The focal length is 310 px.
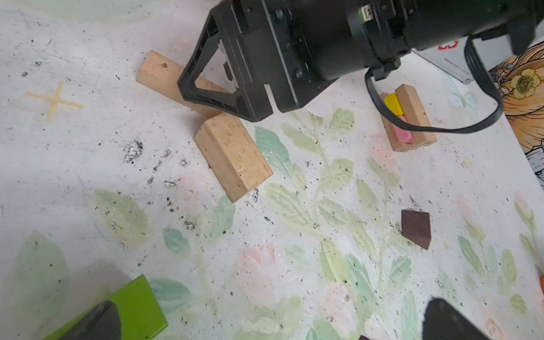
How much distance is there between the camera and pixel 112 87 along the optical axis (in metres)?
0.24

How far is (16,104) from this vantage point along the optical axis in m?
0.20

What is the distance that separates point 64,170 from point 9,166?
0.03m

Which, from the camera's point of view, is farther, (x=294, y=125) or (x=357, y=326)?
(x=294, y=125)

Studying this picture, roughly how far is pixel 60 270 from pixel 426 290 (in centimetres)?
32.3

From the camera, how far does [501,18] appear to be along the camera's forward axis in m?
0.14

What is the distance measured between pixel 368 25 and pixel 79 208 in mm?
197

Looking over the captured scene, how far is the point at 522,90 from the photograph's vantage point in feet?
2.32

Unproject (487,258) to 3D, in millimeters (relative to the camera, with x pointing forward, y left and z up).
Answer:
(416, -279, -105)

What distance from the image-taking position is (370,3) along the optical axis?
0.490ft

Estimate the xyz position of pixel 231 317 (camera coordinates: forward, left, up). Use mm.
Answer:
(225, 28, -93)

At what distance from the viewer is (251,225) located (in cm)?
25.7

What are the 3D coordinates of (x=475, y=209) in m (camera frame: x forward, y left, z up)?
(0.449, -0.289, -0.050)

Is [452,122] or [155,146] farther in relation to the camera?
[452,122]

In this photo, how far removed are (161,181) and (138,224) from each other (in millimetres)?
32

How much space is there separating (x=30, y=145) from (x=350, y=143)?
0.959ft

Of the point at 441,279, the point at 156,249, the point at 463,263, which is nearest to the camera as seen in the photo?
the point at 156,249

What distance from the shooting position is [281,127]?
1.029 feet

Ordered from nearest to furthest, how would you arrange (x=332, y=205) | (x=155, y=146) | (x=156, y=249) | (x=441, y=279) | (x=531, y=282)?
(x=156, y=249)
(x=155, y=146)
(x=332, y=205)
(x=441, y=279)
(x=531, y=282)

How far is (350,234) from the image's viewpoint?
308mm

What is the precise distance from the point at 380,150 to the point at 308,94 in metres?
0.23

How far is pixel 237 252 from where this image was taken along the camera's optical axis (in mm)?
243

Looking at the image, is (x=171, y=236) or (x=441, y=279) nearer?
(x=171, y=236)
